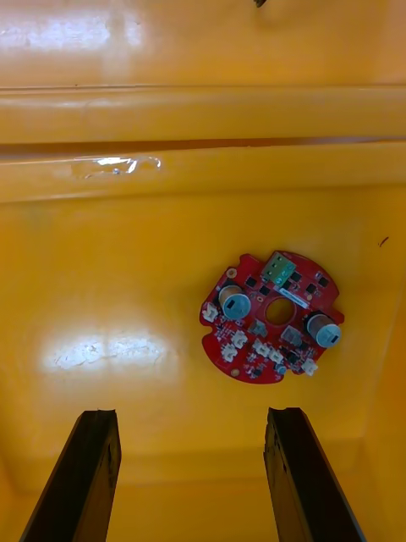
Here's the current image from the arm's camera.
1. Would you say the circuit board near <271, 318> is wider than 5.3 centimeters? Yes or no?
yes
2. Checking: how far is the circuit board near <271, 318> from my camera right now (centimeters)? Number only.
21.2
